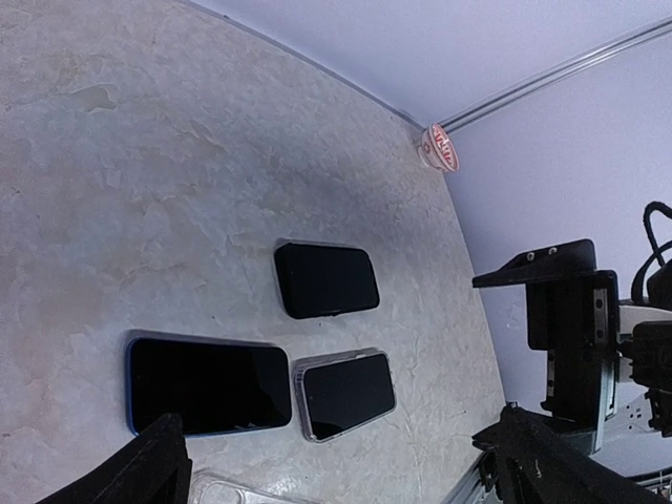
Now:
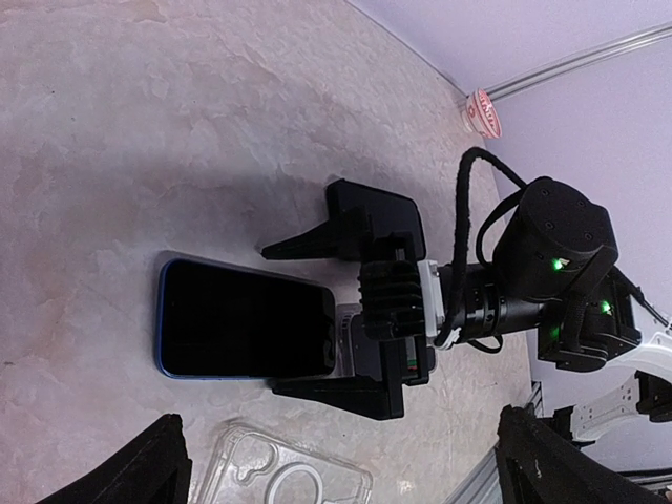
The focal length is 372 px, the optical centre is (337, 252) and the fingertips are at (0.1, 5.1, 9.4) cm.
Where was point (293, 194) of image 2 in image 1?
[243, 263]
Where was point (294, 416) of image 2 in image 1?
[257, 463]
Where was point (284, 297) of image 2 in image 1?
[238, 361]
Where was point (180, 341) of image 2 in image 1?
[147, 408]
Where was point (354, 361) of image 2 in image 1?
[309, 411]
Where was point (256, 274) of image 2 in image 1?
[211, 344]
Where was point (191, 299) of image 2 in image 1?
[154, 372]
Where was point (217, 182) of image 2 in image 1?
[171, 261]
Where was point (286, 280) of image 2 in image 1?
[239, 345]
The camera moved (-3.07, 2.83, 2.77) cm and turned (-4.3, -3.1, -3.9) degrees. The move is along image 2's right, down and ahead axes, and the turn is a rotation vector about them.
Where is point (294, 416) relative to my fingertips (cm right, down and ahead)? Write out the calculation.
Same point in image 1: (257, 463)
Lens distortion: too large to triangulate
Depth ≈ 25.5 cm
Right of the camera ≈ -3.1 cm
Down from the camera ≈ 12.1 cm
Offset = (right, down, depth) − fingertips = (-3.1, 12.1, 25.5) − (0.1, 5.1, 9.4) = (-3.2, 7.0, 16.1) cm
If I closed now, would that point be between the fingertips? no
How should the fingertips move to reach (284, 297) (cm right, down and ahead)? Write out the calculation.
Same point in image 1: (238, 361)
Lens distortion: too large to triangulate
Depth ≈ 26.5 cm
Right of the camera = (x − centre x) × depth ÷ focal length = (284 − 337) × 26.5 ÷ 372 = -3.8 cm
Down from the camera = (y − centre y) × depth ÷ focal length = (297 − 252) × 26.5 ÷ 372 = 3.2 cm
Offset = (right, down, depth) − fingertips = (-3.8, 3.2, 26.5) − (0.1, 5.1, 9.4) = (-3.9, -1.9, 17.1) cm
If I closed now, would that point be between the fingertips? no
